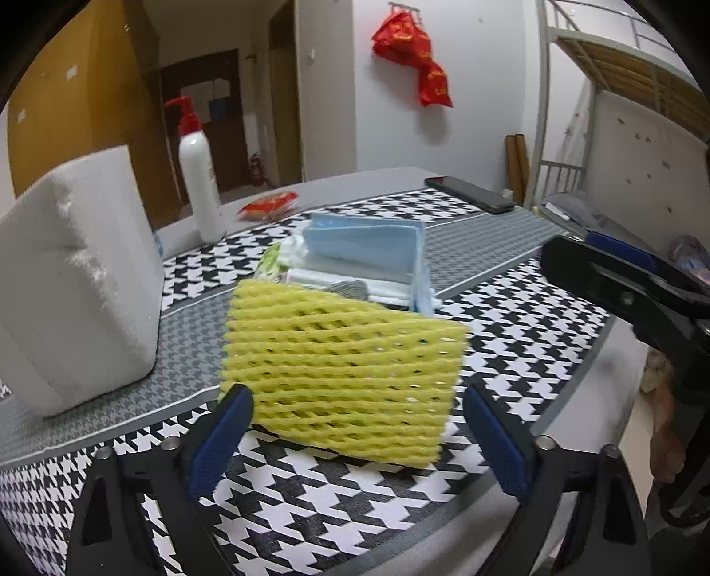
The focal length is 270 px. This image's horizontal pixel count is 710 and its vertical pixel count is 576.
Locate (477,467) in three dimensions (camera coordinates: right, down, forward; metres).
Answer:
(0.062, 0.082, 0.114)

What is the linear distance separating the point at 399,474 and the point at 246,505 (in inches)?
3.08

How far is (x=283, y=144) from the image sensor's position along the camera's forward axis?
7.496 ft

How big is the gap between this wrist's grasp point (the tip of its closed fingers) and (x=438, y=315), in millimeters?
98

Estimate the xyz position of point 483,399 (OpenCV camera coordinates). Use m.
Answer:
(0.047, 0.034, 0.091)

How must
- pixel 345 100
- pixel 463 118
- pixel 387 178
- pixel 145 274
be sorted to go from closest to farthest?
pixel 145 274, pixel 387 178, pixel 345 100, pixel 463 118

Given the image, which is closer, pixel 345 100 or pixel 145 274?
pixel 145 274

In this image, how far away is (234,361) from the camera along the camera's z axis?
0.124 meters

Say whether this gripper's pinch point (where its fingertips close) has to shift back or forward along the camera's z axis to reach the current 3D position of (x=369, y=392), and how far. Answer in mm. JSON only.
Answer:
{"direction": "back", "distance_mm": 22}

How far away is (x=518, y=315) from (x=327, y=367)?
16.8 cm

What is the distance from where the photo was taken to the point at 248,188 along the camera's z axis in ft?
10.215

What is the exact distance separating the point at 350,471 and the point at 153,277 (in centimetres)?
24.7

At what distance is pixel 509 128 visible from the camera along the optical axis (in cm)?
154.4

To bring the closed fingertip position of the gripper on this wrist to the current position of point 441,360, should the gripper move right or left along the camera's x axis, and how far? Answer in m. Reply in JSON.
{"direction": "right", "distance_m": 0.034}

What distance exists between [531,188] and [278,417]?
146.9 centimetres

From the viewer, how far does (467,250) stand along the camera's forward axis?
0.900 feet

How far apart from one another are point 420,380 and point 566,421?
11.6 cm

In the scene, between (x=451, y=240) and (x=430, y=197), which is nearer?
(x=451, y=240)

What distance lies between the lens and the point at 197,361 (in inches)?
6.74

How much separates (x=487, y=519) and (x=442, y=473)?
37mm

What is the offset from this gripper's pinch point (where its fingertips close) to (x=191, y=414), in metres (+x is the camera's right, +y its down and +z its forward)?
(-0.103, 0.032, 0.008)

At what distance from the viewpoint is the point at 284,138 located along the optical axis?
224.6cm

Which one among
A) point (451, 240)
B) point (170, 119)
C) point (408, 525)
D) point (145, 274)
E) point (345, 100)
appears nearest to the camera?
point (408, 525)

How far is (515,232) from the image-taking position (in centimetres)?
31.6

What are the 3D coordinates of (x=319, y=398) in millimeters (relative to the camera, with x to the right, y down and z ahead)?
(-16, 39, 115)

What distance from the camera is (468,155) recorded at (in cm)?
153.7

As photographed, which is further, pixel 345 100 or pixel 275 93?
pixel 275 93
